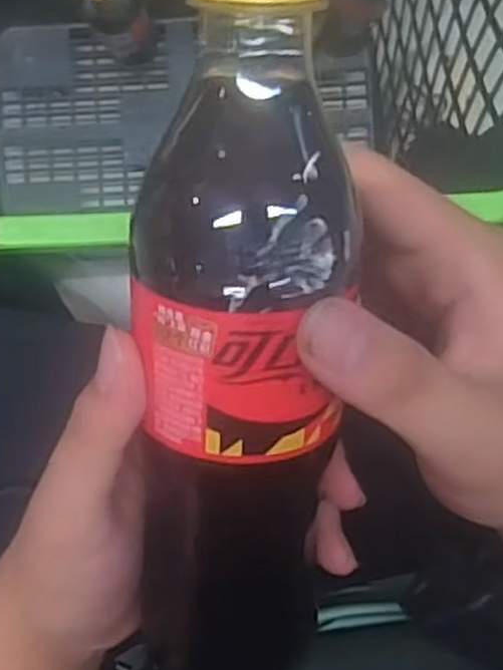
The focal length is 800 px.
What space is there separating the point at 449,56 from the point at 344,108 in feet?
0.851

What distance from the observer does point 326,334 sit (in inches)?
7.58

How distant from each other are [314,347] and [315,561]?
0.104 meters

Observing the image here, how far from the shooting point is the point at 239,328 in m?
0.195

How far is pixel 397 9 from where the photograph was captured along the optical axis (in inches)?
34.51

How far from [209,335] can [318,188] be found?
0.150 ft

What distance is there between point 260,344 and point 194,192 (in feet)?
0.134

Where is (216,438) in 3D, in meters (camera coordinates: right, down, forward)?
(-0.010, 0.028, 0.210)

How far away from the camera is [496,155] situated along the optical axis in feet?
2.184

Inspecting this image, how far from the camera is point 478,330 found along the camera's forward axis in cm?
22.8

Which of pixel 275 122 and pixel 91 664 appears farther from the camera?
pixel 91 664

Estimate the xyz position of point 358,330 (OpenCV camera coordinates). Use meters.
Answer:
(0.026, -0.001, 0.196)

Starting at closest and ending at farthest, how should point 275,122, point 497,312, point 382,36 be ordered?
point 275,122, point 497,312, point 382,36

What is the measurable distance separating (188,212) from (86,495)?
0.084m

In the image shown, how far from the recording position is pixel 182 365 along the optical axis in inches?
7.96

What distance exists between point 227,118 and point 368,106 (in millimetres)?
850

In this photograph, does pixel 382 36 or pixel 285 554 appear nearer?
pixel 285 554

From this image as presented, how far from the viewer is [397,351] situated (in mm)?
198

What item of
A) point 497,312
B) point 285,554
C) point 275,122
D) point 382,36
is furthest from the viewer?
point 382,36

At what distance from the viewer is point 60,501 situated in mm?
220

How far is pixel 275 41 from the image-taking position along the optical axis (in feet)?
0.618

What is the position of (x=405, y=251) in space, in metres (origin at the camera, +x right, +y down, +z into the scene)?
(0.044, -0.024, 0.234)
